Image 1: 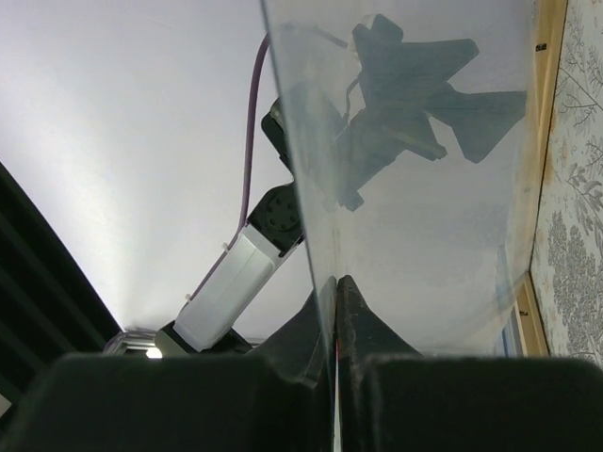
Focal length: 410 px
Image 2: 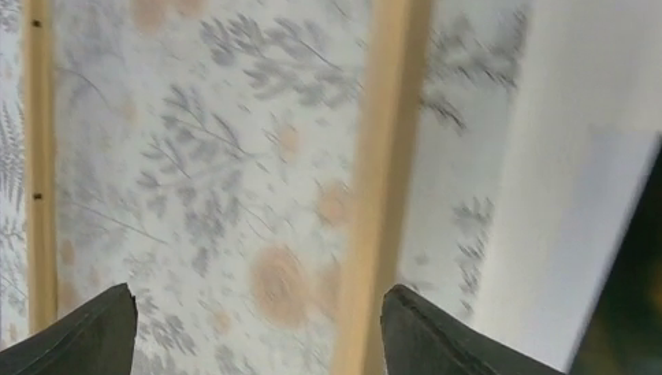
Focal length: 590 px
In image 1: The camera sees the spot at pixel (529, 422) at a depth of 3 centimetres.
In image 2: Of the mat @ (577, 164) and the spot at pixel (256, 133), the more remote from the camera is the spot at pixel (256, 133).
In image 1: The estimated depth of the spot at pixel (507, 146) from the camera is 34 centimetres.
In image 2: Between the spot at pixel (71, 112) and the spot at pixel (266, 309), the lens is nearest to the spot at pixel (266, 309).
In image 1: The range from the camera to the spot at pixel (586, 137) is 22 centimetres.
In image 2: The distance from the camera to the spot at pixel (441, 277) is 22 centimetres.
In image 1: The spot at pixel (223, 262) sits 46 centimetres from the camera.
